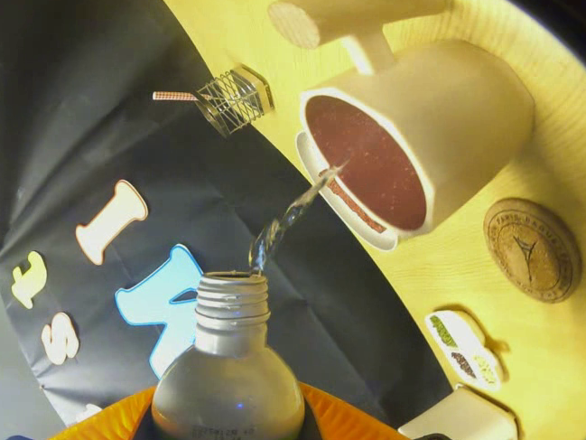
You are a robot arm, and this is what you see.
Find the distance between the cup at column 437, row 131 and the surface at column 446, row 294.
Approx. 302 mm.
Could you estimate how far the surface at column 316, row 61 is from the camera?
Approx. 260 mm.
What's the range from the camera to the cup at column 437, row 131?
Approx. 81 mm.
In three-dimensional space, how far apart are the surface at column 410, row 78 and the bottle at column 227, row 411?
Approx. 144 mm.
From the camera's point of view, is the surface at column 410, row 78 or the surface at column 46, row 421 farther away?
The surface at column 46, row 421.
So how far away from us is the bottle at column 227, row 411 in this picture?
Approx. 76 mm.
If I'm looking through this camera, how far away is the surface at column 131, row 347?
Approx. 630 mm.
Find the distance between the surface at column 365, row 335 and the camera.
Approx. 565 mm.
